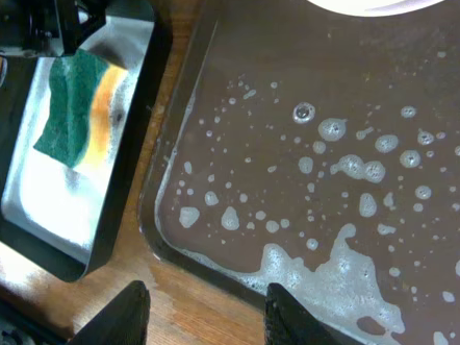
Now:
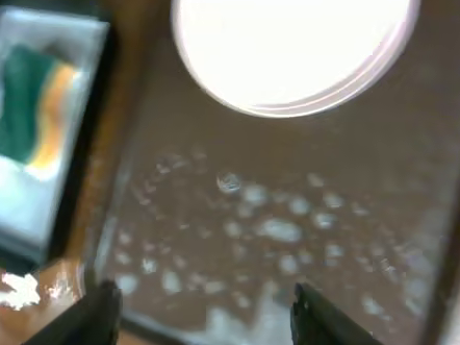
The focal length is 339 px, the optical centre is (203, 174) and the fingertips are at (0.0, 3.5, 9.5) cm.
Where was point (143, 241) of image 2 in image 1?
[204, 174]
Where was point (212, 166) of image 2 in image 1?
[286, 95]
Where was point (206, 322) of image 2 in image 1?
[266, 262]
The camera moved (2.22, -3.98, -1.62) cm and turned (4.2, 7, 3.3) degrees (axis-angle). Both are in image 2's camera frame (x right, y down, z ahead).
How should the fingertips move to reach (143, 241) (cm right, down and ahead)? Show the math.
Match in image 1: (204, 174)
Lens distortion: small
Without the rotation = (204, 174) rotated by (-4.2, -7, -3.3) degrees = (163, 200)
Disparity in y = 200 − 241 = -41 px
Pixels from centre = 200 − 174 = 26 px
Depth = (focal length × move down − pixels from centre × move ahead) / disparity = (339 × (-3.98) − 26 × (-1.62)) / (-41) = (-1349.22 − (-42.12)) / (-41) = -1307.1 / (-41) = 31.9 cm
Right of the camera = (x − centre x) × depth / focal length = (143 − 203) × 31.9 / 339 = -5.6 cm
Down from the camera = (y − centre y) × depth / focal length = (241 − 174) × 31.9 / 339 = 6.3 cm
Offset = (right, down, depth) − fingertips = (-5.6, 6.3, 31.9) − (0.0, 3.5, 9.5) = (-5.6, 2.8, 22.4) cm
If I closed now, would that point be between the fingertips? no
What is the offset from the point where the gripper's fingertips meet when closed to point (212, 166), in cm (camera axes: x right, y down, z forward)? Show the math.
Match in image 1: (286, 95)
Lens distortion: small
Without the rotation = (286, 95) rotated by (-4.2, -7, -3.3) degrees = (239, 119)
Disparity in y = 119 − 166 = -47 px
Pixels from centre = 119 − 174 = -55 px
Depth = (focal length × move down − pixels from centre × move ahead) / disparity = (339 × (-3.98) − (-55) × (-1.62)) / (-47) = (-1349.22 − 89.1) / (-47) = -1438.32 / (-47) = 30.6 cm
Right of the camera = (x − centre x) × depth / focal length = (212 − 203) × 30.6 / 339 = 0.8 cm
Down from the camera = (y − centre y) × depth / focal length = (166 − 174) × 30.6 / 339 = -0.7 cm
Offset = (right, down, depth) − fingertips = (0.8, -0.7, 30.6) − (0.0, 3.5, 9.5) = (0.8, -4.2, 21.1) cm
If I closed now, would that point be between the fingertips? no
